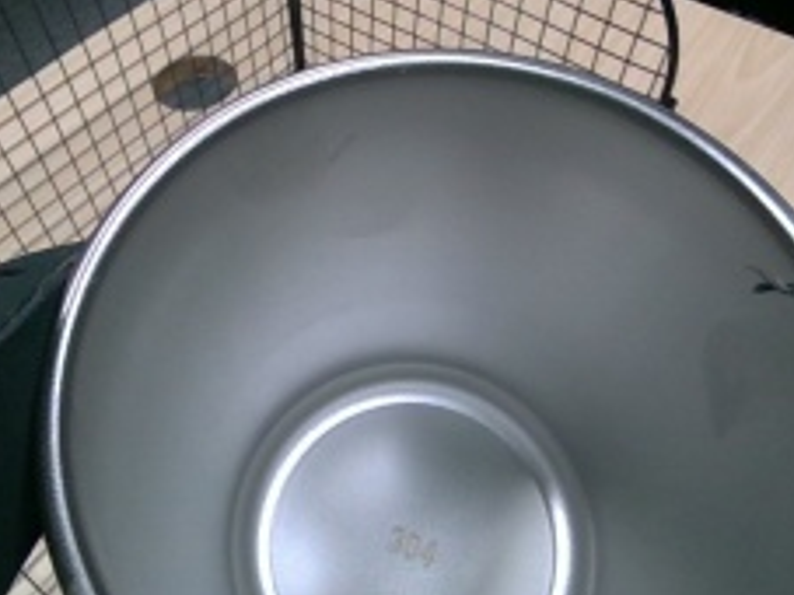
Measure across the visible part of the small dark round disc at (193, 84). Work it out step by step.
Real size ≈ 5.2 cm
Edge pixels: (152, 84), (239, 84)
Apparent size = 239 − 152 = 87 px
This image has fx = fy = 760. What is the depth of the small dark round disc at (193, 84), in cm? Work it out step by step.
Distance from the camera = focal length × real size ÷ apparent size = 760 × 5.2 ÷ 87 = 45.4 cm
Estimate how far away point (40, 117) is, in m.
0.434
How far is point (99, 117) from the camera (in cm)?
43.0
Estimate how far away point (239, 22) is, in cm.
48.9
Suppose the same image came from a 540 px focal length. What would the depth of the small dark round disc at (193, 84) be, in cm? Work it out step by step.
Distance from the camera = focal length × real size ÷ apparent size = 540 × 5.2 ÷ 87 = 32.3 cm
